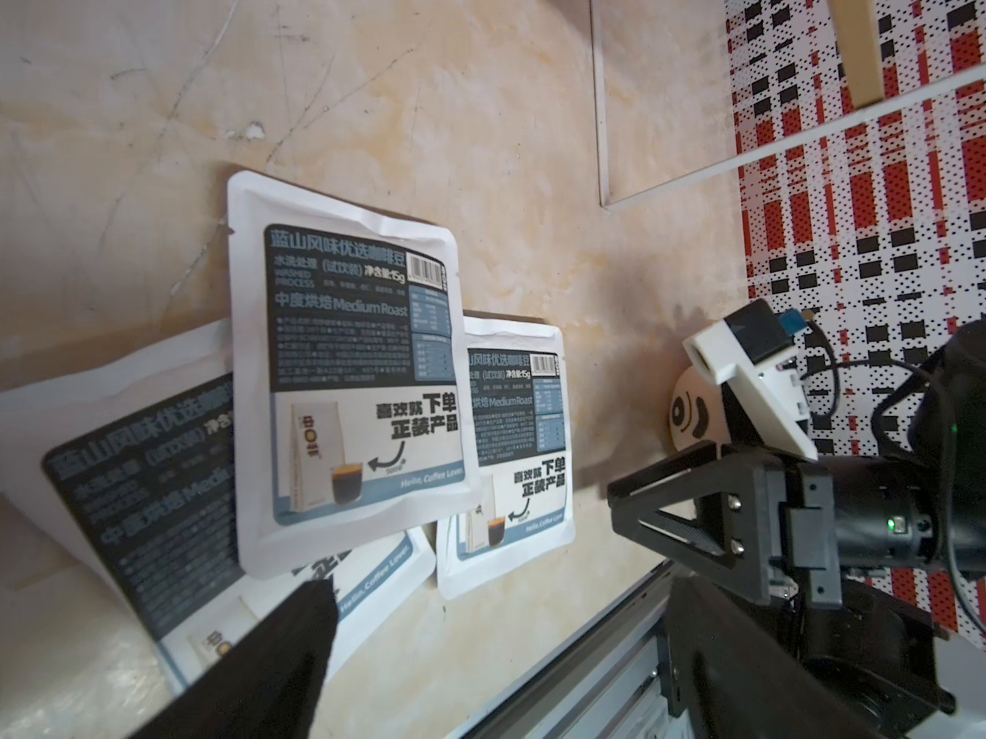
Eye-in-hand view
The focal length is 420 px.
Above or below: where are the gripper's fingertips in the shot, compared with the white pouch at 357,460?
below
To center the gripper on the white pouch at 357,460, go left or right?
left
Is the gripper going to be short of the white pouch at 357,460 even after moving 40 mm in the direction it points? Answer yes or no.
yes
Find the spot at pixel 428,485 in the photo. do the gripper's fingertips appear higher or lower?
lower
